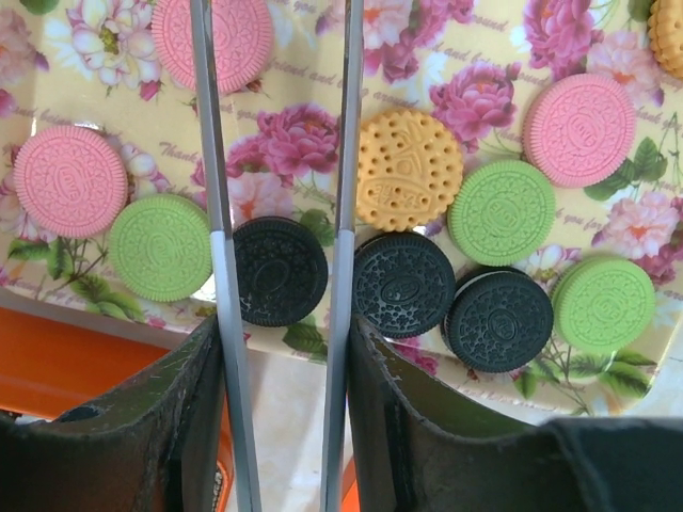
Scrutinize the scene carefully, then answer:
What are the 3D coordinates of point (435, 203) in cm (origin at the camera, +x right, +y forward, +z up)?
(3.7, 18.6, 2.1)

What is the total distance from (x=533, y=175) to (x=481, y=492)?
168mm

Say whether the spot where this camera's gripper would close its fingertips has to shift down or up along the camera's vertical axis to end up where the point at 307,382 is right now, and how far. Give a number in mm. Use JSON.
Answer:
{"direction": "down", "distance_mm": 38}

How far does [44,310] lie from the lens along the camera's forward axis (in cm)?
19.1

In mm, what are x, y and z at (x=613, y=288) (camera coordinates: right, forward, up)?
(117, 210, -14)

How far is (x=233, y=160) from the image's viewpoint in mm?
185

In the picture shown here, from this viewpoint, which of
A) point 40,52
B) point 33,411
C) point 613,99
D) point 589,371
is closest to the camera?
point 33,411

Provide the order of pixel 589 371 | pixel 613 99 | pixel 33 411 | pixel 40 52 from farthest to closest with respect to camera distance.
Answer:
pixel 589 371 > pixel 613 99 > pixel 40 52 > pixel 33 411

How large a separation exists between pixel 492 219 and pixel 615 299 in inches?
2.70

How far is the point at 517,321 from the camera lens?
0.202 m

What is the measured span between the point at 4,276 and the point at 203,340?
120mm

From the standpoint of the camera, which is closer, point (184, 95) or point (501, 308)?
point (184, 95)

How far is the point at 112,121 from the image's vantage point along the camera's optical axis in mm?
176

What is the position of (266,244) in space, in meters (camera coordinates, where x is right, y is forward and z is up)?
(-0.030, 0.183, 0.004)

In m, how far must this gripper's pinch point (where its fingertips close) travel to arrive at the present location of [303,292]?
0.041

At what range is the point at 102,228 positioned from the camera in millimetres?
179

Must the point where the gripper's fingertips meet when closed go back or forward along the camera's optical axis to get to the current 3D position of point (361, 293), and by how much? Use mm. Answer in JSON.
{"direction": "forward", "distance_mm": 44}

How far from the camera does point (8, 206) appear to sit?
0.573 feet

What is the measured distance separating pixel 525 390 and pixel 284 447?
4.56 inches

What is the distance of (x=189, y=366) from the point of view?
0.095m

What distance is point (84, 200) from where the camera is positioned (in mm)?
175

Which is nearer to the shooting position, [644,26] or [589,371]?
[644,26]

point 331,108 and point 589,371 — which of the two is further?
point 589,371

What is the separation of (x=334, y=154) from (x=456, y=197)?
0.052 metres

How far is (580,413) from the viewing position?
216mm

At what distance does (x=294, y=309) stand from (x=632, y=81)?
167 millimetres

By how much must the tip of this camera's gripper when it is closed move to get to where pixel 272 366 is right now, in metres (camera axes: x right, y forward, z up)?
(-0.015, 0.064, -0.030)
